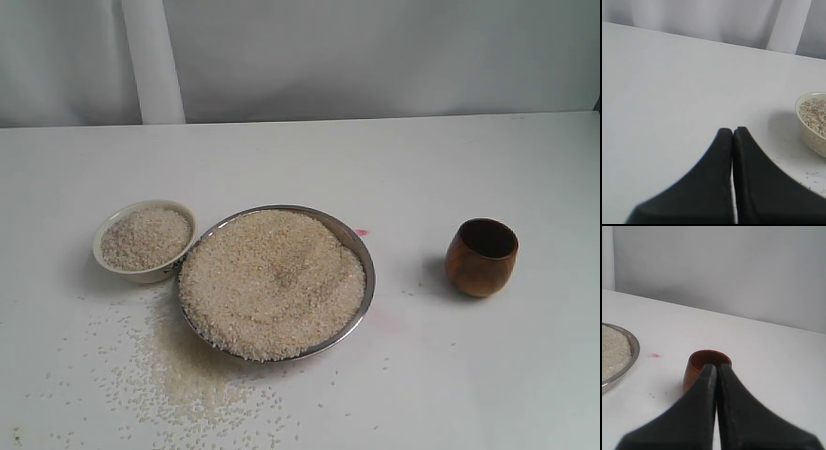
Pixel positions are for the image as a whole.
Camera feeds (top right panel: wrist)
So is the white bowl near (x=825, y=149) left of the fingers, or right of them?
Right.
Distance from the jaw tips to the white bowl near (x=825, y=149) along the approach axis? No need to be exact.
19 centimetres.
